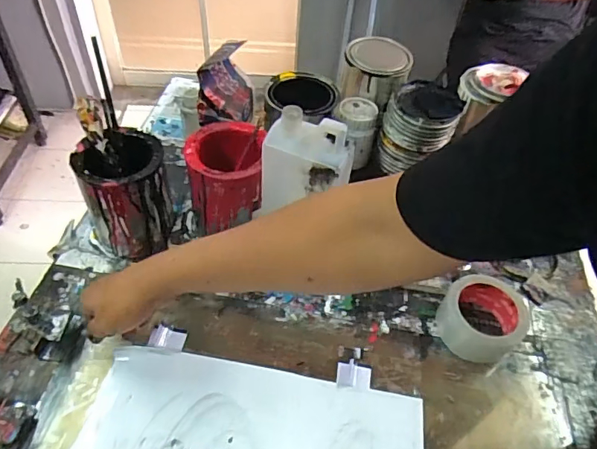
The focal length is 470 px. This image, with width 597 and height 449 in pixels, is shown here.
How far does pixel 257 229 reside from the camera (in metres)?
0.416

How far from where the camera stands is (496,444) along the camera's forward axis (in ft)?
1.743

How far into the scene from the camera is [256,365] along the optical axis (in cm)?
56.1

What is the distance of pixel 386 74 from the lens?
0.734 metres

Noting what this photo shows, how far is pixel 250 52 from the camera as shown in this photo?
2379 millimetres

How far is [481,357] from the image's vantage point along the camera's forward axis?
0.588m

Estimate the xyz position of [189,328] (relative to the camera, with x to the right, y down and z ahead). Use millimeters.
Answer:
(-139, 133, 597)

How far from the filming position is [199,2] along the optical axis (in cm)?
221.7

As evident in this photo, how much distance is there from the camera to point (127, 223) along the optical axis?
606 millimetres

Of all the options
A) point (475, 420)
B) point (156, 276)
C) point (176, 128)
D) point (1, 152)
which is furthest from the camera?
point (1, 152)

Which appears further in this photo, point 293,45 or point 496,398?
point 293,45

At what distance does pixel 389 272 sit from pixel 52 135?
213.9 cm

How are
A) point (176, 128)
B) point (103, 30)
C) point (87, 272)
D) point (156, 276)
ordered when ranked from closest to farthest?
point (156, 276)
point (87, 272)
point (176, 128)
point (103, 30)

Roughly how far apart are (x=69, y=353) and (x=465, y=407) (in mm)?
475

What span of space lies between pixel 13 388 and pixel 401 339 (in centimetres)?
46.7

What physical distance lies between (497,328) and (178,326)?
420mm

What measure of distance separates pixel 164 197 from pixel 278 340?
0.242 meters

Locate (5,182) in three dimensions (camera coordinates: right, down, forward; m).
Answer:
(-1.176, -0.170, 1.879)

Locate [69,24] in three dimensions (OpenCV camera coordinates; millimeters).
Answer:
(-953, -830, 1953)

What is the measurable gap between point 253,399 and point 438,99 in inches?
19.29

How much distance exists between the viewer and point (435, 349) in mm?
604

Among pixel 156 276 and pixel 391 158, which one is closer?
pixel 156 276

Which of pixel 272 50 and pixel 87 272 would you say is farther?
pixel 272 50
